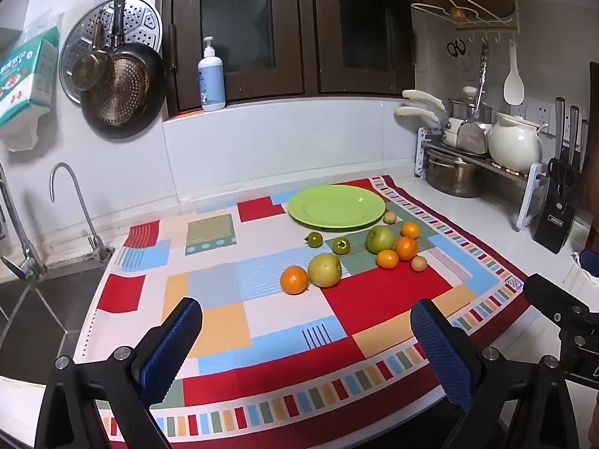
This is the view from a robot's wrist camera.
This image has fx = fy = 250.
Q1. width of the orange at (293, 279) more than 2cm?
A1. yes

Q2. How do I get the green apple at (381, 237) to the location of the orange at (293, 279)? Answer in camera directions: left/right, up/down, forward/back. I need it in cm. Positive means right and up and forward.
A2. [-14.1, -5.6, -6.4]

